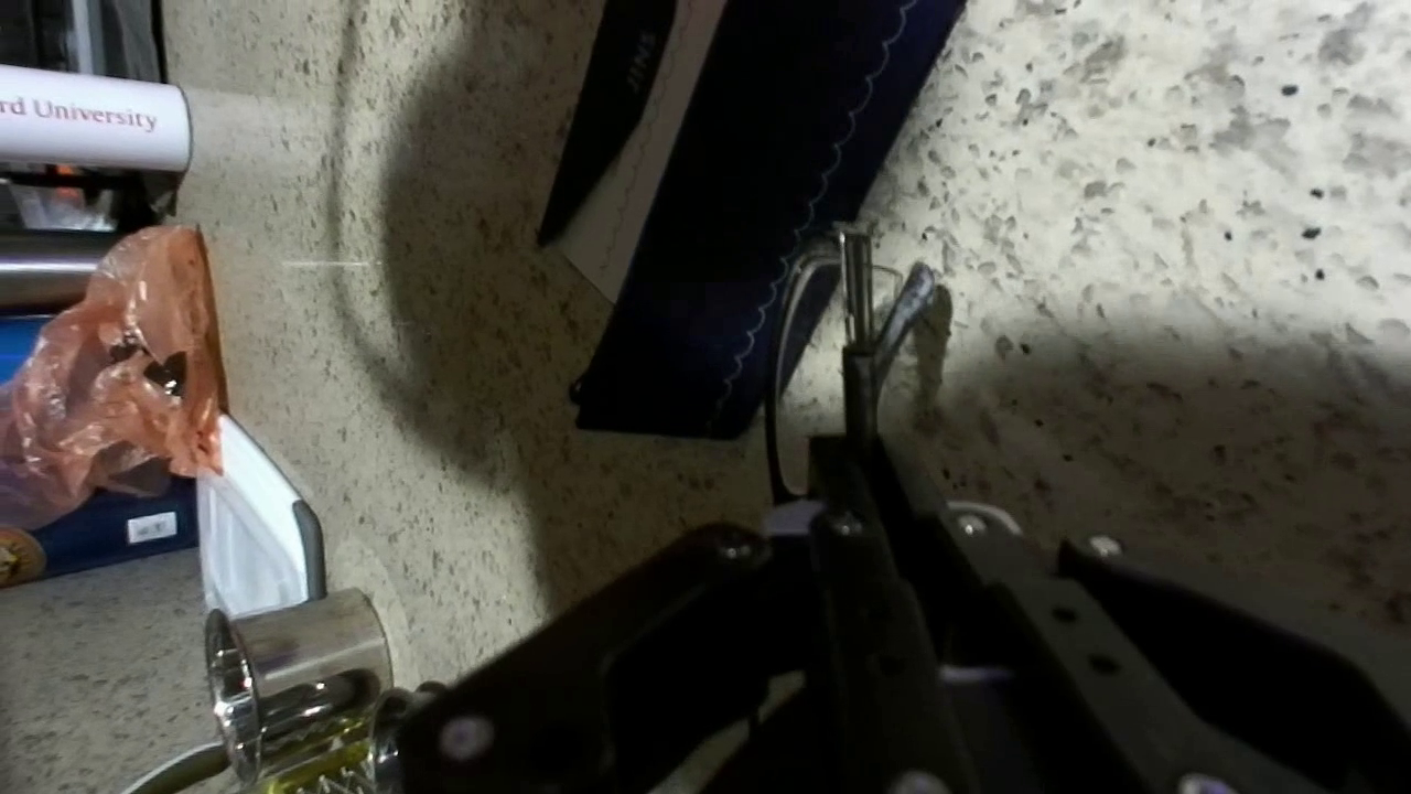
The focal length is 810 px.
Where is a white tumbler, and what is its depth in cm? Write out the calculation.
Location: (88, 121)
Edges: (93, 167), (98, 76)
Apparent size = sqrt((98 - 93)**2 + (167 - 76)**2) = 91 px
True size ~ 7.3 cm
Depth = focal length * true size / apparent size = 810 * 7.3 / 91 = 65.0 cm
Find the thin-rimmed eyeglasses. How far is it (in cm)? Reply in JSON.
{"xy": [774, 385], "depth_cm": 24.3}
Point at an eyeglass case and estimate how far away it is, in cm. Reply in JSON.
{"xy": [762, 210], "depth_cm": 21.1}
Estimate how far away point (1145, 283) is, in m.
0.177
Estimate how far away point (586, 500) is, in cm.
34.2
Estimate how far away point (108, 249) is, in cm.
72.5
